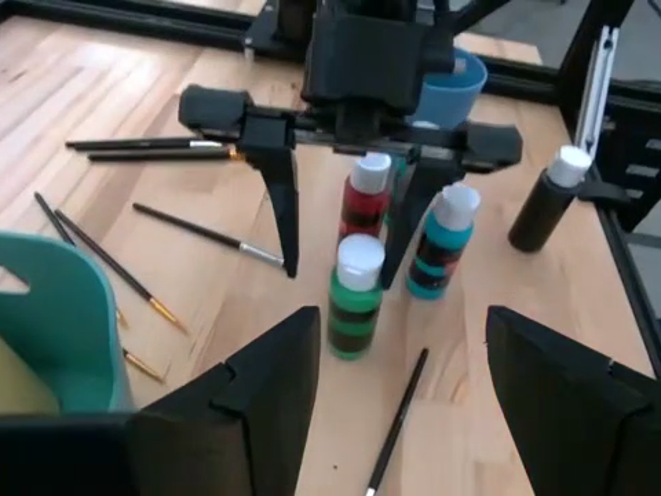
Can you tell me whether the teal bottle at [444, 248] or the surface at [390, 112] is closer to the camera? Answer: The surface at [390, 112]
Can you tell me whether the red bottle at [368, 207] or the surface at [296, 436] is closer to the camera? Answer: The surface at [296, 436]
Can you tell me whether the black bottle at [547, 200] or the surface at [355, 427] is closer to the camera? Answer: The surface at [355, 427]
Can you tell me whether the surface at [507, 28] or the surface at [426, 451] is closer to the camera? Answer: The surface at [426, 451]
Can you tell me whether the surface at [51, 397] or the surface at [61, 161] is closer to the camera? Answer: The surface at [51, 397]
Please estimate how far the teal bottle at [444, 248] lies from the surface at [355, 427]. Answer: 0.134 meters
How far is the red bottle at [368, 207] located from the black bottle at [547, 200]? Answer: 0.153 meters
